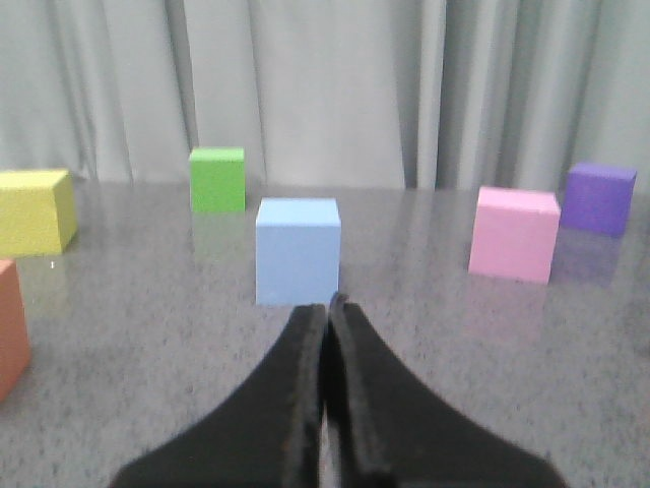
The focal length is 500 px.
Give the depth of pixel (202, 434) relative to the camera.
65 millimetres
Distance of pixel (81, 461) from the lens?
224 millimetres
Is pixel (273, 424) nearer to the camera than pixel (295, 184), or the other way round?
pixel (273, 424)
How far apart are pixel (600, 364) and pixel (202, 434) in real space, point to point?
305 millimetres
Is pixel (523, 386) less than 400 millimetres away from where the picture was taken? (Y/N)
Y
